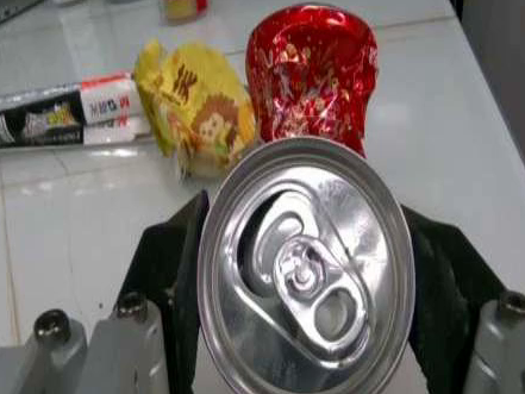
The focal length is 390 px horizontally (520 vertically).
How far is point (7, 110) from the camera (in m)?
0.267
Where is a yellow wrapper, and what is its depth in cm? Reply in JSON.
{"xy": [194, 108], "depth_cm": 23.0}
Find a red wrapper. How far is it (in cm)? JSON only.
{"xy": [311, 67], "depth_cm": 13.2}
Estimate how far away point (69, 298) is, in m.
0.174
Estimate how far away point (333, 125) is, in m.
0.130
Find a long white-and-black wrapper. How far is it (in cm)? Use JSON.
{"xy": [29, 124], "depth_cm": 26.8}
